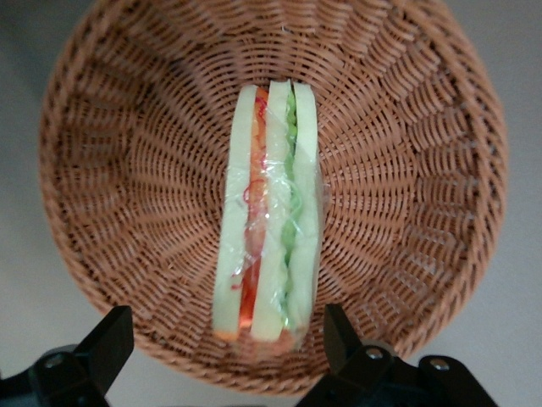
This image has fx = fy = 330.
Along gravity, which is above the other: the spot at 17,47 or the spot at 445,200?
The spot at 445,200
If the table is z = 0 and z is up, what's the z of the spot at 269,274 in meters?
0.114 metres
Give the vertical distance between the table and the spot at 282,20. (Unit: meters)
0.024 metres
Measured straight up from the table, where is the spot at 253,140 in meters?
0.063 metres
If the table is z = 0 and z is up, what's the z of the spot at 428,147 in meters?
0.022 metres
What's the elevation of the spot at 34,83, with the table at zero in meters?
0.000 metres
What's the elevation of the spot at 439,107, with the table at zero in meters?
0.038 metres
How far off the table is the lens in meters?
0.252 metres
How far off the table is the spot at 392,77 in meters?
0.022 metres
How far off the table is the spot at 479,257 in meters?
0.052 metres
